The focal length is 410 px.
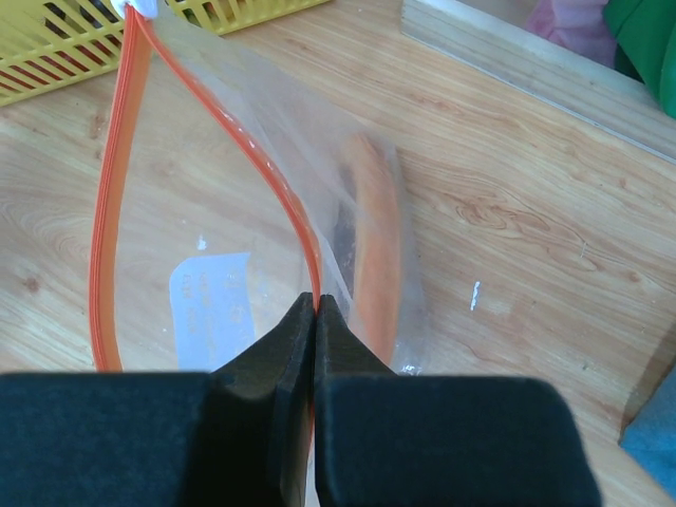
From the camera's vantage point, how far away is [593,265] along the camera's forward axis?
35.4cm

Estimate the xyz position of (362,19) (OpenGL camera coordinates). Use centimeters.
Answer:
(2.7, 22.7, -40.0)

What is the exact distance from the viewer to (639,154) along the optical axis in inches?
14.24

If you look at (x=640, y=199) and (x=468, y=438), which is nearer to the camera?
(x=468, y=438)

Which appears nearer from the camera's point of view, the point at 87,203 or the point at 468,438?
the point at 468,438

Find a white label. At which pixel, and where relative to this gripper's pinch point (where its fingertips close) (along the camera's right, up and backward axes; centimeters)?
(211,306), offset (-10.6, -3.2, -22.7)

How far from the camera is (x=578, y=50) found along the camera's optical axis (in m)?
0.341

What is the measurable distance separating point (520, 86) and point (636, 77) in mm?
87

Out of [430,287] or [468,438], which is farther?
[430,287]

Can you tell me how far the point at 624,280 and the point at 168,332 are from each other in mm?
406

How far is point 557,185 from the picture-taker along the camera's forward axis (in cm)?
36.5

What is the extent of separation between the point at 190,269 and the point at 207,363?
87mm

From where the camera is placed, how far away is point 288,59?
0.401 metres

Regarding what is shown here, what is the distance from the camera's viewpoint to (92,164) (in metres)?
0.403

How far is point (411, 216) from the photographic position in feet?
1.221

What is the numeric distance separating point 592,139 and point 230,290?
0.355m

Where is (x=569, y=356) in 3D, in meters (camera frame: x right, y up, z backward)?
(0.199, -0.090, -0.346)

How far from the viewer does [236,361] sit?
8.6 cm
